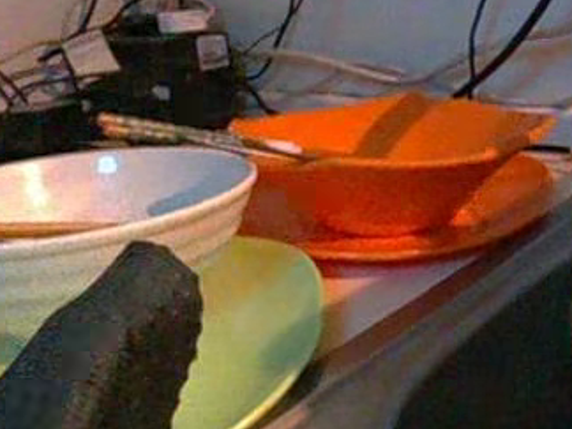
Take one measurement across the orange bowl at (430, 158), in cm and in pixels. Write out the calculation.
Real size ≈ 14.0 cm
Opposite edges: (267, 186), (531, 142)
Apparent size = sqrt((531 - 267)^2 + (186 - 142)^2) = 268 px
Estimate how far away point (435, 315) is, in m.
0.318
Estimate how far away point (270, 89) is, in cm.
72.2
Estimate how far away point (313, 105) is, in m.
0.681
